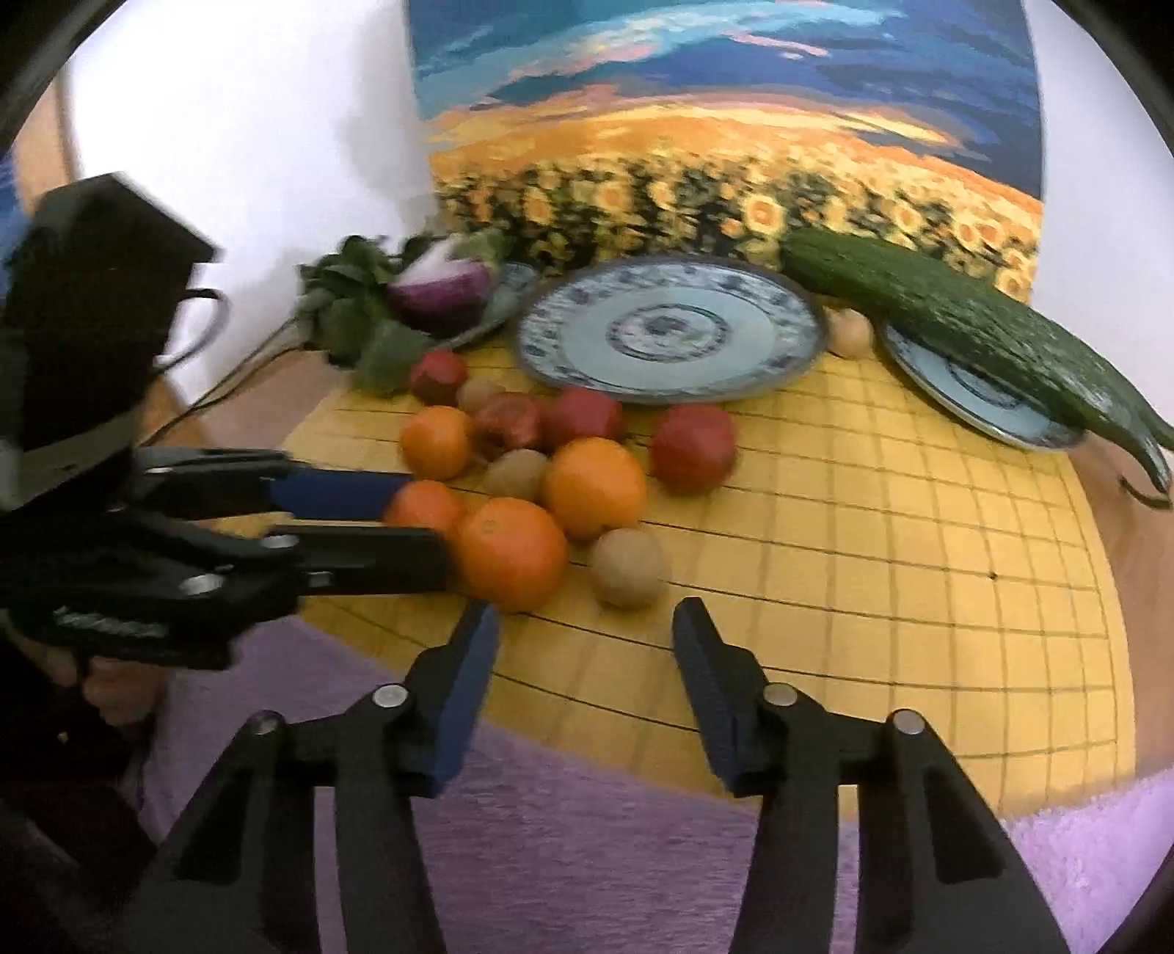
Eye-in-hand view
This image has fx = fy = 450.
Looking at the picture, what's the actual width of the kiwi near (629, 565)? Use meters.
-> 0.024 meters
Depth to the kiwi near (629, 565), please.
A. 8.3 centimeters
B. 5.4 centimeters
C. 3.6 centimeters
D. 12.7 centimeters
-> D
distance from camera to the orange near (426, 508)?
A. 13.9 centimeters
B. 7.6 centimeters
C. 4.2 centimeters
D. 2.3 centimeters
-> A
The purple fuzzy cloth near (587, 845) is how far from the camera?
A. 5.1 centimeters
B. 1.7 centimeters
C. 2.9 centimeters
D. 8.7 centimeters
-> D
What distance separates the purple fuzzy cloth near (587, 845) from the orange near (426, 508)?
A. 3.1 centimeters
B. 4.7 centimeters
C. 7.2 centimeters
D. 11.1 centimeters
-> D
